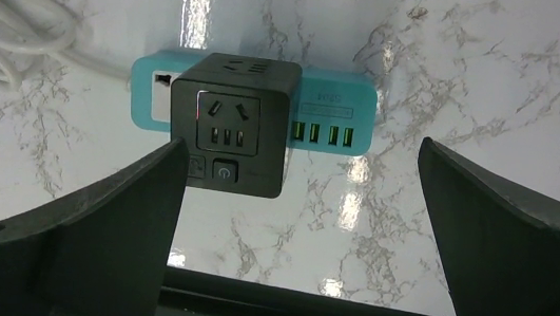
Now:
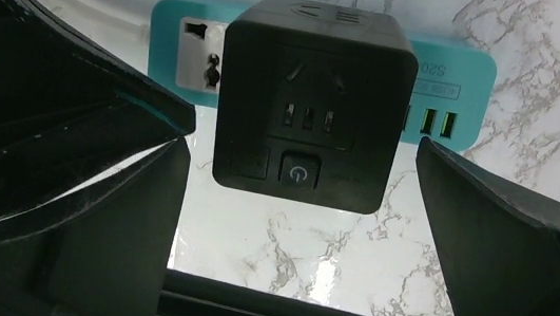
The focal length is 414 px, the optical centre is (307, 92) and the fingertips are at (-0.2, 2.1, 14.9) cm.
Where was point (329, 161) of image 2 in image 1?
[243, 163]
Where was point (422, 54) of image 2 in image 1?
[322, 88]
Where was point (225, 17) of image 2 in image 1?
[183, 69]
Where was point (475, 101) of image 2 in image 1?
[364, 119]
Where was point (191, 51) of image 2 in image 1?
[160, 94]
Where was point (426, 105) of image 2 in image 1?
[330, 123]
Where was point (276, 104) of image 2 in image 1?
[206, 129]
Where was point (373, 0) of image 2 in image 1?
[294, 49]
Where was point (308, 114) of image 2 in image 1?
[227, 134]
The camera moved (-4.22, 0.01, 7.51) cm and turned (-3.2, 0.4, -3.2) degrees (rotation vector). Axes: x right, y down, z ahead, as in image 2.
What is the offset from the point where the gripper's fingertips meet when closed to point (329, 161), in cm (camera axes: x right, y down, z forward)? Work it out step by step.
In image 1: (243, 163)
Lens distortion: small
Corrected for the turn = (243, 163) rotated by (3.2, -0.4, 3.2) degrees = (237, 136)
Shift in x = 237 - 329 = -92 px
Pixels from centre = 237 - 307 = -70 px
Depth = (focal length · move right - pixels from centre · move ahead) / shift = (414 · (-4.22) - (-70) · 7.51) / (-92) = (-1747.08 - (-525.7)) / (-92) = -1221.38 / (-92) = 13.3 cm
Right of the camera = (x - centre x) · depth / focal length = (329 - 307) · 13.3 / 414 = 0.7 cm
Down from the camera = (y - centre y) · depth / focal length = (161 - 92) · 13.3 / 414 = 2.2 cm
From the fingertips = (right, down, depth) - fingertips = (0.7, 2.2, 13.3) - (-0.2, 2.1, 14.9) = (0.9, 0.1, -1.6) cm
Would closing now pinch that exact spot? maybe
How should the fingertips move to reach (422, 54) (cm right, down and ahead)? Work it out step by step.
In image 1: (322, 88)
Lens distortion: small
Corrected for the turn = (322, 88) rotated by (3.2, -0.4, 3.2) degrees = (320, 66)
Shift in x = 320 - 422 = -102 px
Pixels from centre = 320 - 307 = 13 px
Depth = (focal length · move right - pixels from centre · move ahead) / shift = (414 · (-4.22) - 13 · 7.51) / (-102) = (-1747.08 - 97.63) / (-102) = -1844.71 / (-102) = 18.1 cm
Right of the camera = (x - centre x) · depth / focal length = (422 - 307) · 18.1 / 414 = 5.0 cm
Down from the camera = (y - centre y) · depth / focal length = (54 - 92) · 18.1 / 414 = -1.7 cm
From the fingertips = (right, down, depth) - fingertips = (5.0, -1.7, 18.1) - (-0.2, 2.1, 14.9) = (5.2, -3.8, 3.2) cm
Would closing now pinch that exact spot? no
